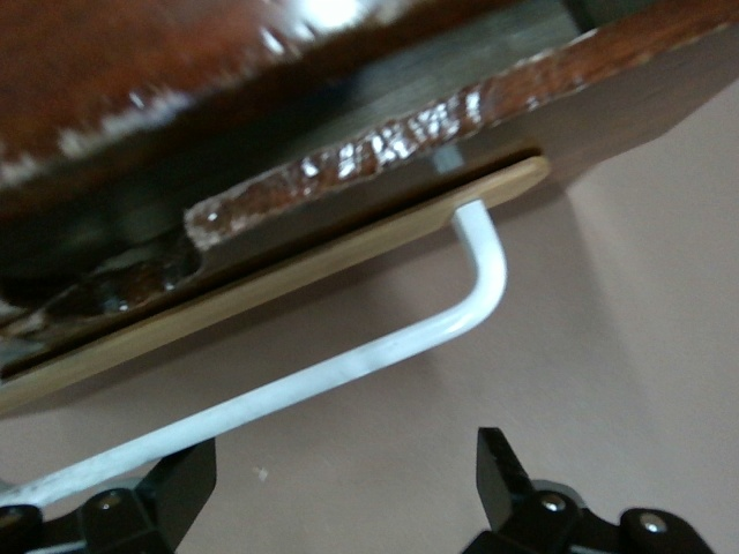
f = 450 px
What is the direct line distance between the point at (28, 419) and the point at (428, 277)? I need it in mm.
roughly 268 millimetres
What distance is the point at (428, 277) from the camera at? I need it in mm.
Roughly 273 millimetres.
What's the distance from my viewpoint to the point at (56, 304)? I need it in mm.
Approximately 106 millimetres.
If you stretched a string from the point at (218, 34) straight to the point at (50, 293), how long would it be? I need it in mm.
Straight line: 76 millimetres.
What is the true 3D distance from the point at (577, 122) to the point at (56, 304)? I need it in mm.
About 134 millimetres apart.
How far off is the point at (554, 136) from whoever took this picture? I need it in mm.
115 millimetres or so.
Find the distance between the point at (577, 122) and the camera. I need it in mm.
Estimated at 110 millimetres.
